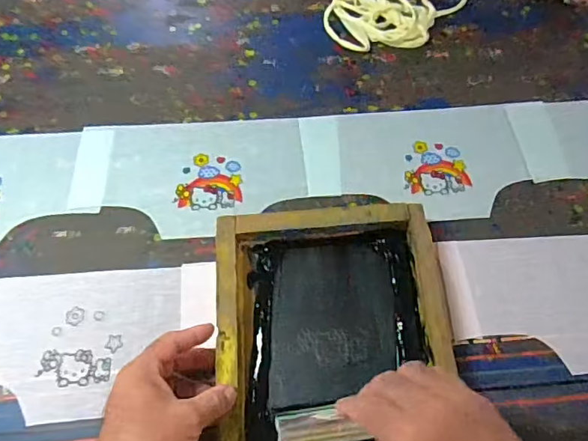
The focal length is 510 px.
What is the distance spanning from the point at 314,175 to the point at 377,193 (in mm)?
81

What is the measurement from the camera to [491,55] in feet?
2.309

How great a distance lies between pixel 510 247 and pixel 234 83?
41.6 cm

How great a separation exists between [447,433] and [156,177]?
44.4cm

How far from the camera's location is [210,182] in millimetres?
620

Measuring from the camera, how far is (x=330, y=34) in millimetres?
722

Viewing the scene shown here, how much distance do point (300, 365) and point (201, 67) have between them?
0.432 m

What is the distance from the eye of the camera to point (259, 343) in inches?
20.72

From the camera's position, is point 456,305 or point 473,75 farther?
point 473,75

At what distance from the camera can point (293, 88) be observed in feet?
2.249

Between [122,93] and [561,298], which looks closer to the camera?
[561,298]

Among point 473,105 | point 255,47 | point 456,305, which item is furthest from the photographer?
point 255,47

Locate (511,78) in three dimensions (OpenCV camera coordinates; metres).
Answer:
(0.304, -0.198, 0.687)

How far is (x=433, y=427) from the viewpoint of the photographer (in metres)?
0.335

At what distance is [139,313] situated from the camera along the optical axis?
1.801ft

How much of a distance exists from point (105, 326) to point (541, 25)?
71.1cm

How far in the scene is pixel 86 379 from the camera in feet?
1.690

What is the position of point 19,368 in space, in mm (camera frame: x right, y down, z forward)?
(-274, 149, 524)

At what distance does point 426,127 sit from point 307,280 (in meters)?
0.256

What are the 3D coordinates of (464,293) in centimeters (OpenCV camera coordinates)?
(18.7, 7.9, 54.4)

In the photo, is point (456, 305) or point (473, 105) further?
point (473, 105)

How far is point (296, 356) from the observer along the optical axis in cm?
52.4

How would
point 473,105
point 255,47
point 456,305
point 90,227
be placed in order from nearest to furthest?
point 456,305 → point 90,227 → point 473,105 → point 255,47
